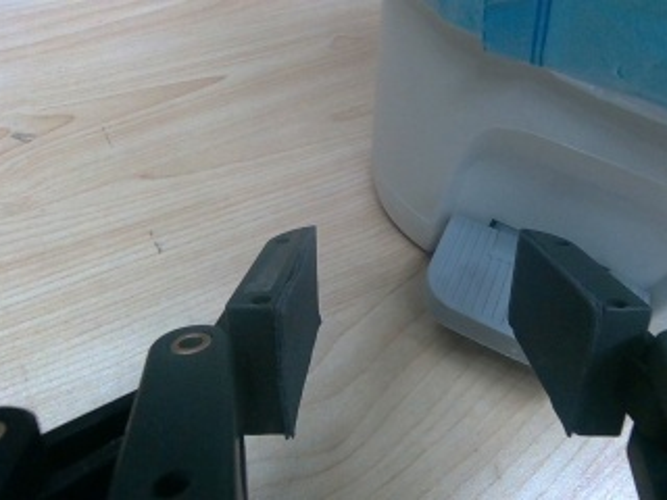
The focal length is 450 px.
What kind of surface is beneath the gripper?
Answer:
A light wood-grain surface
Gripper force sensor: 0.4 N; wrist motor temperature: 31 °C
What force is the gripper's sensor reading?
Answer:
0.4 N
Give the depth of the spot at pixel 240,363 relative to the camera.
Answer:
7.5 cm.
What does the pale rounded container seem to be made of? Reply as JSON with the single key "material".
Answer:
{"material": "plastic"}
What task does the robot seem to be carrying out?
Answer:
It seems to be reaching for the pedal of a small bin, perhaps to press it and open the lid.
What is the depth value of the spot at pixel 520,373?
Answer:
15.1 cm.
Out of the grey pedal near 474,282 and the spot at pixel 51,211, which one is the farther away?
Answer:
The spot at pixel 51,211.
